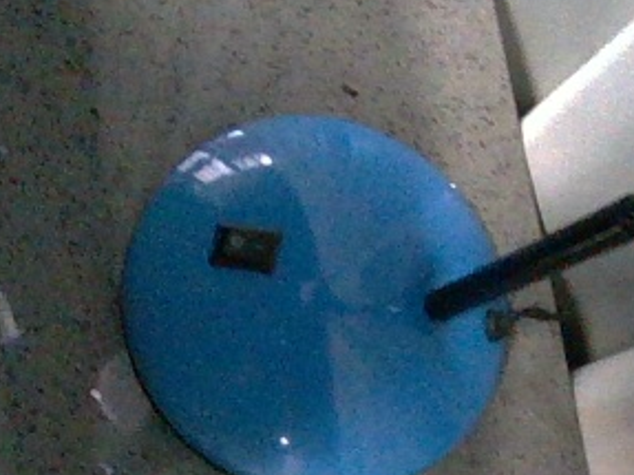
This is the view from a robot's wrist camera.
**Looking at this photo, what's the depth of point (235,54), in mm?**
354

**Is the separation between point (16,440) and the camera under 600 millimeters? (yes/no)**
yes

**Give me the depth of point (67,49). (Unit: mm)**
334

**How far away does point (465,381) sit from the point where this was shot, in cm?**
31.6

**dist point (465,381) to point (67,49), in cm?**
18.4

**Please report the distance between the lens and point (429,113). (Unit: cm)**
37.3

